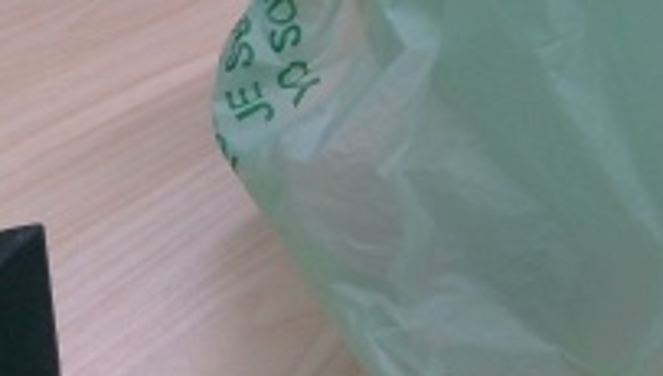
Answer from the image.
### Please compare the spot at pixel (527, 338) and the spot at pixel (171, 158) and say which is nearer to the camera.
the spot at pixel (527, 338)

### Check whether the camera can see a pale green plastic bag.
yes

